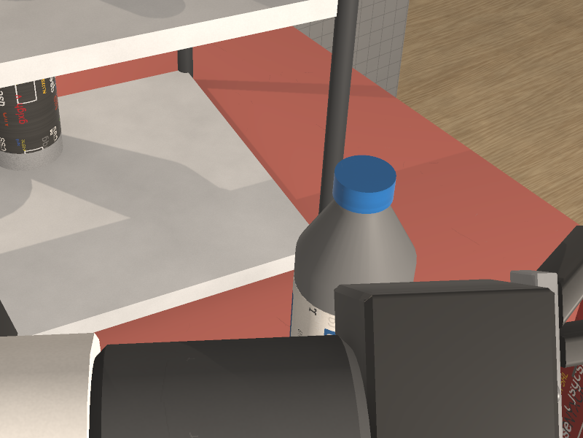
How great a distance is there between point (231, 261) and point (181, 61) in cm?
23.5

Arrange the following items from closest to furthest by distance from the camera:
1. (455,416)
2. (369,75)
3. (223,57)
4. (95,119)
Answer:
1. (455,416)
2. (95,119)
3. (223,57)
4. (369,75)

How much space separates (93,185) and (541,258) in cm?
31.6

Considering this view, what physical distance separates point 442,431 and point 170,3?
14.33 inches

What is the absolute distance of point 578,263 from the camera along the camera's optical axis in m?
0.267

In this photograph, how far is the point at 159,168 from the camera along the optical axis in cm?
75.0

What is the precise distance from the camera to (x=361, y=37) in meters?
1.819

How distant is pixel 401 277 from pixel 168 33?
0.174 meters

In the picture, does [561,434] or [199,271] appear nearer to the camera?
[561,434]

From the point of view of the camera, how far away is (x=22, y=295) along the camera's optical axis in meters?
0.644

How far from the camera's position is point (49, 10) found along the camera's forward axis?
54.4 cm

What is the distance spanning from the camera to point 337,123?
62.5cm

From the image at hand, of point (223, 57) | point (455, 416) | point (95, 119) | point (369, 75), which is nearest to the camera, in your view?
point (455, 416)

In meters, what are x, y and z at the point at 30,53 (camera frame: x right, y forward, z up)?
(-0.128, 0.510, 0.081)

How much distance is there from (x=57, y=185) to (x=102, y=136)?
65 mm

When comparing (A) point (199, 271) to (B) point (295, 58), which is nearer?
(A) point (199, 271)

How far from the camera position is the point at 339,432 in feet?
0.795

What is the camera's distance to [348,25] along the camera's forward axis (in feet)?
1.911

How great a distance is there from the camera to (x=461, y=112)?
6.703 feet

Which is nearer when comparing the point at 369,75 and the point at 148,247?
the point at 148,247

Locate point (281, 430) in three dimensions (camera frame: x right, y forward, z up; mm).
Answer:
(-2, 241, -49)

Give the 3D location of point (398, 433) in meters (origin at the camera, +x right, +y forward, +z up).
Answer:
(0.026, 0.248, -0.051)

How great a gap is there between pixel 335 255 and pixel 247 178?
248 mm
